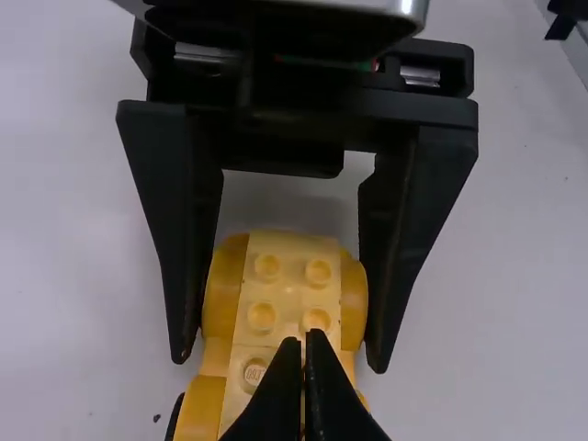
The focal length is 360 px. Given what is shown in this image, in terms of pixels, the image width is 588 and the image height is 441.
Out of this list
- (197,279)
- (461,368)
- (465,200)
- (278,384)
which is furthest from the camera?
(465,200)

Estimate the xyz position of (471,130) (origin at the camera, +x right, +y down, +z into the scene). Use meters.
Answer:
(0.044, -0.024, 0.092)

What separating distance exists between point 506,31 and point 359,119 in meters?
0.29

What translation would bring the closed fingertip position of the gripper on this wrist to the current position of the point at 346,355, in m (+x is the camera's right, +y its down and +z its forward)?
(0.013, 0.005, 0.014)

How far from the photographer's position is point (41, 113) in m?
0.17

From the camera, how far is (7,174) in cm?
14.8

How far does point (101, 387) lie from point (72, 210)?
0.07 meters

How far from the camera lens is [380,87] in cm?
8.9

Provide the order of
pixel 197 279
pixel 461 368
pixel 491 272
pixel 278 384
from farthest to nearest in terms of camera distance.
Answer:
pixel 491 272, pixel 461 368, pixel 197 279, pixel 278 384

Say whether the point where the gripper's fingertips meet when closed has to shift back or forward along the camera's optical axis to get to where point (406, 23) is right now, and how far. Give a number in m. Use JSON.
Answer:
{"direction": "back", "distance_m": 0.036}

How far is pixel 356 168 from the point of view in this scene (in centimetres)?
18.4

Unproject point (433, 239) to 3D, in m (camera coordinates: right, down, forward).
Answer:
(0.037, 0.004, 0.100)

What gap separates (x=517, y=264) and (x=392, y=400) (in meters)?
0.09

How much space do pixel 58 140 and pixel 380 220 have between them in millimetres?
147

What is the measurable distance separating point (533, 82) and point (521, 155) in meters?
0.09

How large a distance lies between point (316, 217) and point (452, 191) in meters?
0.08

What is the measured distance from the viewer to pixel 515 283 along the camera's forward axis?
165 millimetres

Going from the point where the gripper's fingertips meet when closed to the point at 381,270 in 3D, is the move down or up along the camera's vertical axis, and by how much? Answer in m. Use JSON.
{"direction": "up", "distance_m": 0.020}

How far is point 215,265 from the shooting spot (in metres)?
0.11

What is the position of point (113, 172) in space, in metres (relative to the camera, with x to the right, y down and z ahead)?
(-0.083, -0.023, 0.157)

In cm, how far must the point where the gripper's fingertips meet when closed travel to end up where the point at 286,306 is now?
1.4

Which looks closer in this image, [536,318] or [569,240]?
[536,318]

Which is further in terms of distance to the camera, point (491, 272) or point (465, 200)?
point (465, 200)

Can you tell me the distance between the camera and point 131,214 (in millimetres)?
148

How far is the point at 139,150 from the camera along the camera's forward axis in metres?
0.09

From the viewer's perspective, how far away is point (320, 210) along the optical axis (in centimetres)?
16.6

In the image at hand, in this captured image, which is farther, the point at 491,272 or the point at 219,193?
the point at 491,272
